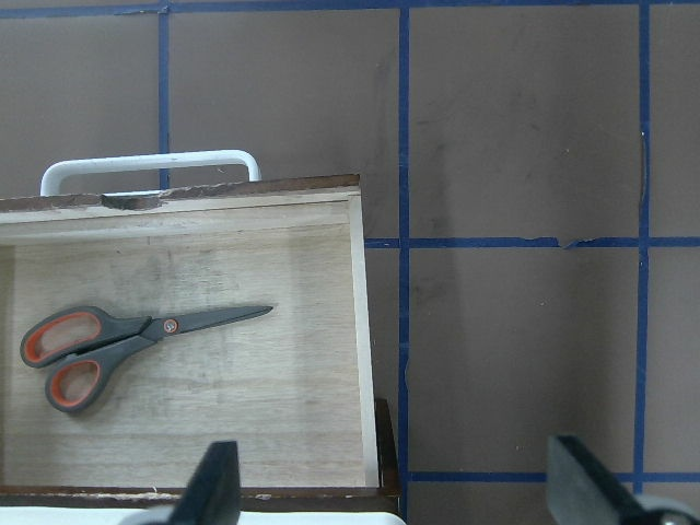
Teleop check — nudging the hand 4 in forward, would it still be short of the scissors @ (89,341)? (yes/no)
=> Yes.
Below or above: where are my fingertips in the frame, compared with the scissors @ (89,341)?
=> Below.
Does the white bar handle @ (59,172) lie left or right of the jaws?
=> left
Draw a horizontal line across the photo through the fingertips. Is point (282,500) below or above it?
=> Below.
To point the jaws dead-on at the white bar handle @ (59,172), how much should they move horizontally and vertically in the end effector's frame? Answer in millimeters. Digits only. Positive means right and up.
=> [-233, 103]
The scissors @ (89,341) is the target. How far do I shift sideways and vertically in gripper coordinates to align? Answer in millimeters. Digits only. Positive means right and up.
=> [-217, -26]
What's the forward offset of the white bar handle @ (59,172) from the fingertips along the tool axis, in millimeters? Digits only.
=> 229
